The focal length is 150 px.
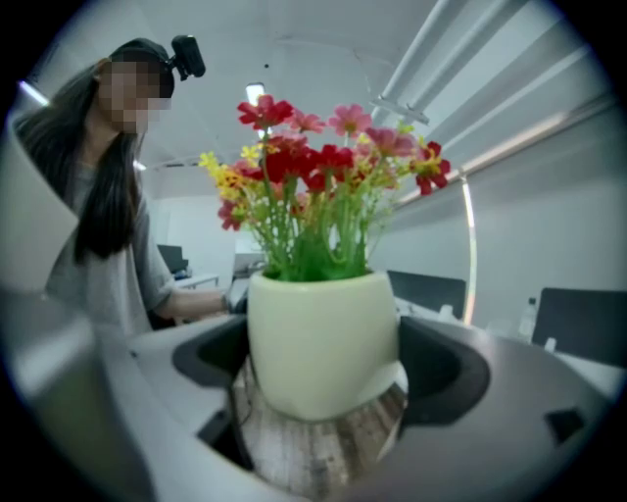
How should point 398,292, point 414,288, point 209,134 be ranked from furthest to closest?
point 209,134 > point 398,292 > point 414,288

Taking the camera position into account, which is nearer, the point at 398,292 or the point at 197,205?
the point at 398,292

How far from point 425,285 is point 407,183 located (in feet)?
3.098

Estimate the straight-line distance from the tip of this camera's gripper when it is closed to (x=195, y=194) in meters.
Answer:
4.486

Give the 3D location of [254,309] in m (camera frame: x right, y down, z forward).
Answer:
(-0.032, 0.032, 0.071)

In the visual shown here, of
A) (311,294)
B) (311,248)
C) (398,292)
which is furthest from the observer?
(398,292)

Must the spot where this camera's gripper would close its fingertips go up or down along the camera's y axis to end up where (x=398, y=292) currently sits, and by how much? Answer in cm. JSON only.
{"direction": "down", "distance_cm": 33.3}

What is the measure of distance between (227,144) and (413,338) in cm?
392.5

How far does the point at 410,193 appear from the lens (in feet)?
4.412

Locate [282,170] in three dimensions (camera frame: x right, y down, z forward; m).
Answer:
(-0.018, -0.044, 0.077)

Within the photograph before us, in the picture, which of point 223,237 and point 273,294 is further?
point 223,237

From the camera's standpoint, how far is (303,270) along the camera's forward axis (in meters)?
0.088

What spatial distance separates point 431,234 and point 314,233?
4.984ft

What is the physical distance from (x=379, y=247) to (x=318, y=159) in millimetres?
2275

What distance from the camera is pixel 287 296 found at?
61 millimetres

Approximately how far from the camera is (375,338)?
63 mm

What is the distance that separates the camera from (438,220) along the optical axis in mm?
1069

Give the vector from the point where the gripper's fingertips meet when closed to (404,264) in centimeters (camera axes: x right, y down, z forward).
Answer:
(103.7, 13.0, 145.5)

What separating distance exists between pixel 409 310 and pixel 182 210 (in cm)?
478.5

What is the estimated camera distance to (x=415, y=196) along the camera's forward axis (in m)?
1.285

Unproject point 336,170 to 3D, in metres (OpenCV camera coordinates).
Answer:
(0.012, -0.044, 0.077)

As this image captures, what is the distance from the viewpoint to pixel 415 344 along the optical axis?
6.4 centimetres

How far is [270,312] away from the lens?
6.3 centimetres

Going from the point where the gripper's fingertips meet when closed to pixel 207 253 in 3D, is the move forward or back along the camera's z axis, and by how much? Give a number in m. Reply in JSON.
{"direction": "forward", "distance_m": 2.877}

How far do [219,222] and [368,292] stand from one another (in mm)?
3821

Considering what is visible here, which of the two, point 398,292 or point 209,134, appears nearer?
point 398,292

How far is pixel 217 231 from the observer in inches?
120.31
